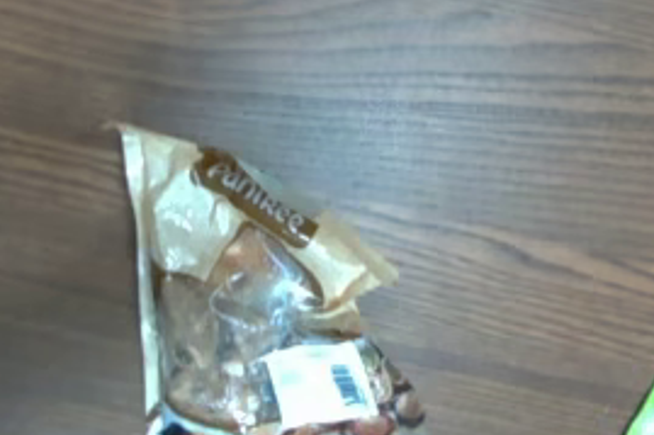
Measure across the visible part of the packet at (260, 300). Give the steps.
Real size ≈ 11.7 cm
Edges: (142, 310), (365, 292)
Size in the image = √((365 - 142)² + (310 - 292)²) = 224 px
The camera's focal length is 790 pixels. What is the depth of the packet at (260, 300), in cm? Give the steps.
Depth = focal length × real size / size in the image = 790 × 11.7 / 224 = 41.3 cm
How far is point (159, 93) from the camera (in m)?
0.425
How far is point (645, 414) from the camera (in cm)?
44.7
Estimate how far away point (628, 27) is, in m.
0.451
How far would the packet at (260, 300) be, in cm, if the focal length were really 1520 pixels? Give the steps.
Depth = focal length × real size / size in the image = 1520 × 11.7 / 224 = 79.4 cm
